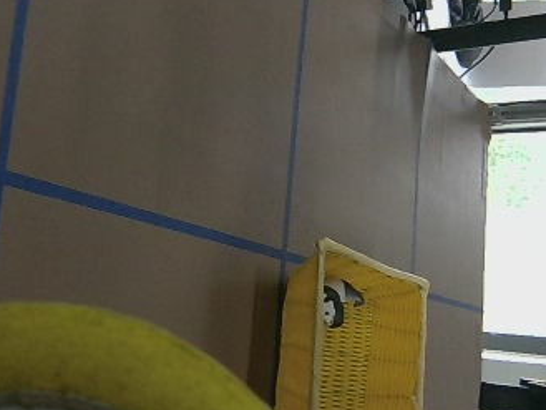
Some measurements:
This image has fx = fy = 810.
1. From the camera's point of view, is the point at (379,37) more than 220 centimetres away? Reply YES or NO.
NO.
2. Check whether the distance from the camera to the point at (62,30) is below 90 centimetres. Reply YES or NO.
YES.
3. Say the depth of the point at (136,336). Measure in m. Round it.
0.11 metres.
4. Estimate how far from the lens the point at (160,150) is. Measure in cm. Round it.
62 centimetres.
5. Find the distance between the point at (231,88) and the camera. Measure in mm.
693 millimetres.
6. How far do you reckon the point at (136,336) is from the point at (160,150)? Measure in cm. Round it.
52 centimetres.
